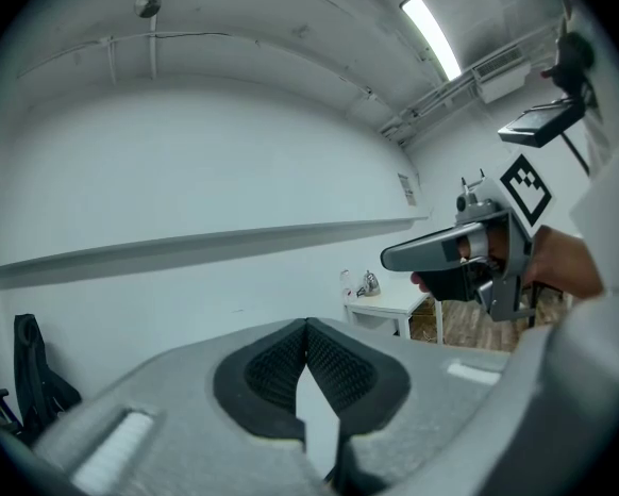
Report the depth value at the spot at pixel 254,195. (Unit: m) Tell me briefly.
Answer: The spot at pixel 254,195 sits 0.95 m from the camera.
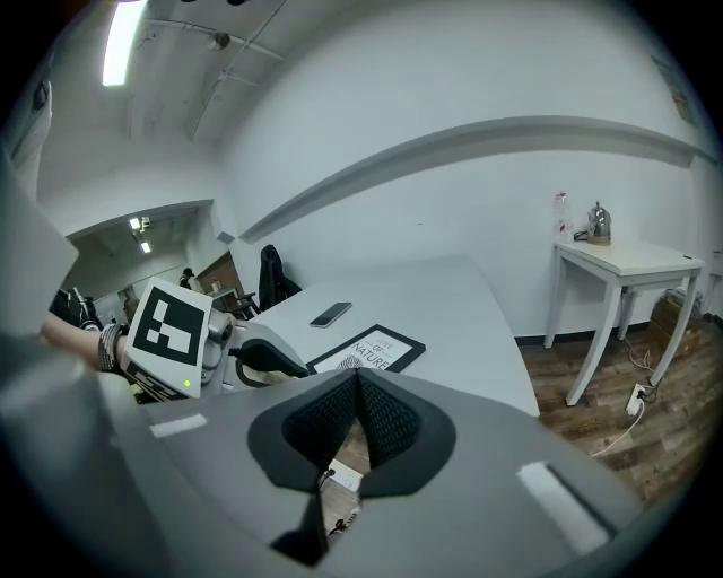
Report the depth value at the spot at pixel 419,270. (Unit: m) Tell me briefly.
Answer: The spot at pixel 419,270 sits 0.84 m from the camera.
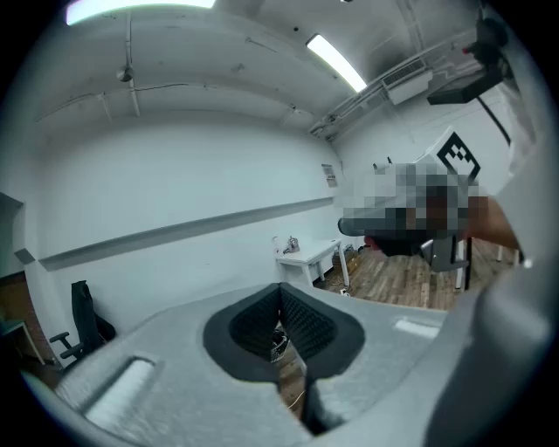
Report the depth value at the spot at pixel 190,273. (Unit: m) Tell me briefly.
Answer: The spot at pixel 190,273 sits 1.17 m from the camera.
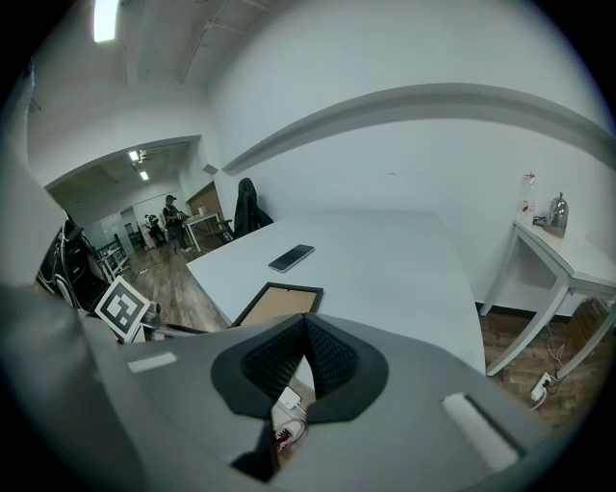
Report the depth value at the spot at pixel 357,113. (Unit: m) Tell me briefly.
Answer: The spot at pixel 357,113 sits 0.73 m from the camera.
